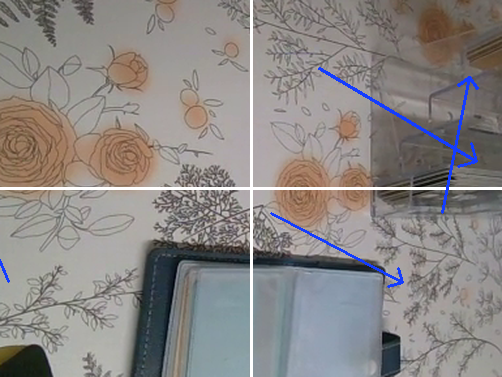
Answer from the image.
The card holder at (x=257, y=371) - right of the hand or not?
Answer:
No.
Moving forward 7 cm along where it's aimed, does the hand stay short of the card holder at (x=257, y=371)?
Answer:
Yes.
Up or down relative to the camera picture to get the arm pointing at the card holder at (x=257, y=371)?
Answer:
Down.
